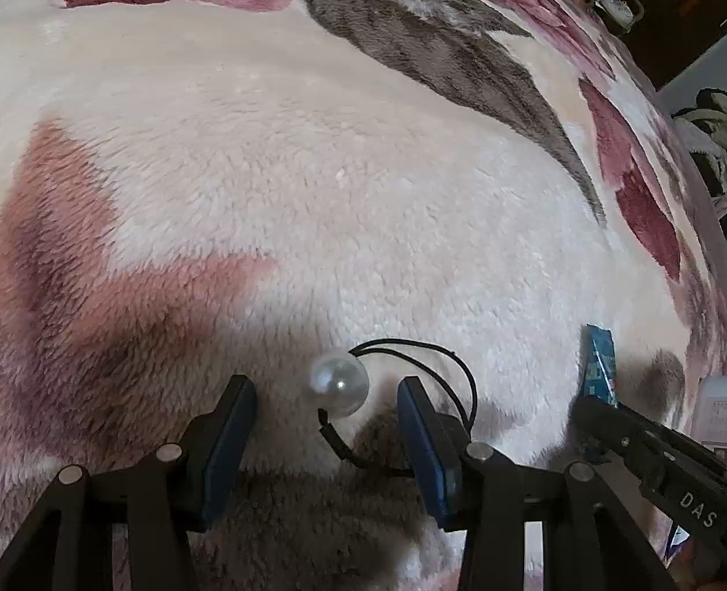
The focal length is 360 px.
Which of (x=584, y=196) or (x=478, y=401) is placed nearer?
(x=478, y=401)

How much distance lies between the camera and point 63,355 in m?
0.090

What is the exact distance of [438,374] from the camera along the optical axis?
0.451 feet

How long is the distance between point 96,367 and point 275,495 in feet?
0.251

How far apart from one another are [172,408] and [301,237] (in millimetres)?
76

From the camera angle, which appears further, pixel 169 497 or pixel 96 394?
pixel 96 394

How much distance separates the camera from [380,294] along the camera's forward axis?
0.134 metres

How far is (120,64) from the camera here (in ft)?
0.374

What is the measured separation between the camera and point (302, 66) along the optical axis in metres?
0.152

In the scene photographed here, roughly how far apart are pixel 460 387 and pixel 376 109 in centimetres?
12.8

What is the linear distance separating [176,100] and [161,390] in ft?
0.385

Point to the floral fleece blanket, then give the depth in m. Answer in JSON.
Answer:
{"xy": [274, 187], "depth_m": 0.126}

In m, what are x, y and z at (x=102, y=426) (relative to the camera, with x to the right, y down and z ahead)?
(-0.088, 0.046, 0.092)

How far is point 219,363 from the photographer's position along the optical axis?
113 mm

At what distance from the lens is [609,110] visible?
1.011 ft

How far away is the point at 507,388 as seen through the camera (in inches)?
5.88

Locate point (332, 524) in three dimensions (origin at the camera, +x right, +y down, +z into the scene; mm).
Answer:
(-9, 82, 108)

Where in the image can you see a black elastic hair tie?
(338, 390)

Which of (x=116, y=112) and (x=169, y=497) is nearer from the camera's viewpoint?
(x=169, y=497)
